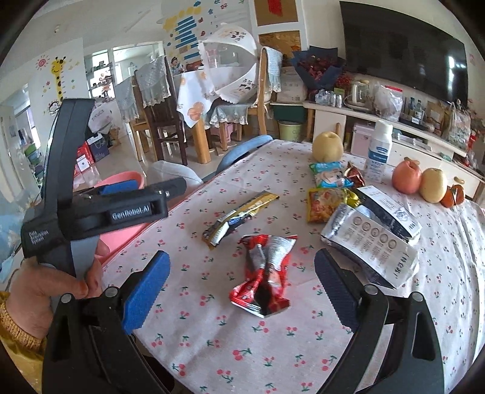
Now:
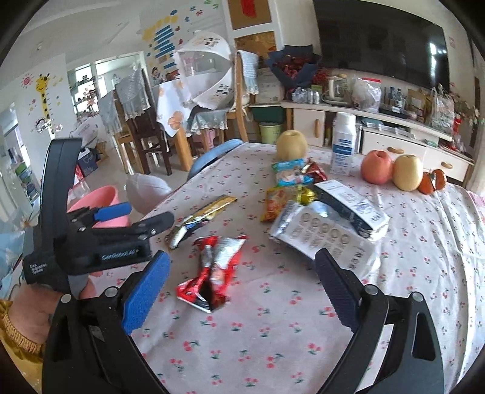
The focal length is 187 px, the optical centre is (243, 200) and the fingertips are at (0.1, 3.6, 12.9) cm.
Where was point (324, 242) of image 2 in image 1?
[373, 246]
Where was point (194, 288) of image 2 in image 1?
[250, 291]
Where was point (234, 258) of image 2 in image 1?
[285, 259]
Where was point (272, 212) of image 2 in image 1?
[319, 213]
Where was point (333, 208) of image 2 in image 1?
[375, 214]
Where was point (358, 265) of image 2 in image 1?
[402, 269]
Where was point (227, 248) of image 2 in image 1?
[281, 248]
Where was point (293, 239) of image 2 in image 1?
[346, 241]
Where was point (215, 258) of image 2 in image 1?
[270, 259]
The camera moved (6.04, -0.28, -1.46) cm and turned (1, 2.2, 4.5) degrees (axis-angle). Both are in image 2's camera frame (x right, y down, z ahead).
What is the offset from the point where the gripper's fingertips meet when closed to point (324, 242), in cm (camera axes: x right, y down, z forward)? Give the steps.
Same point in image 1: (373, 246)
Lens distortion: too large to triangulate
Estimated depth ≈ 19.9 cm
Right of the camera ≈ 9.3 cm
Down from the camera ≈ 4.8 cm
Offset = (right, down, depth) − fingertips = (9.3, 4.8, 19.9) − (0.1, 3.6, 12.9) = (9.2, 1.2, 7.0) cm
Would the fingertips close on that exact spot? no
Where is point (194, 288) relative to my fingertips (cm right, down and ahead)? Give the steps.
Same point in image 1: (250, 291)
Lens distortion: too large to triangulate
Estimated depth ≈ 18.1 cm
Right of the camera ≈ -5.3 cm
Down from the camera ≈ 9.4 cm
Offset = (right, down, depth) − fingertips = (-5.3, 9.4, 18.1) − (0.1, 3.6, 12.9) = (-5.4, 5.8, 5.2) cm
Would the fingertips close on that exact spot? no
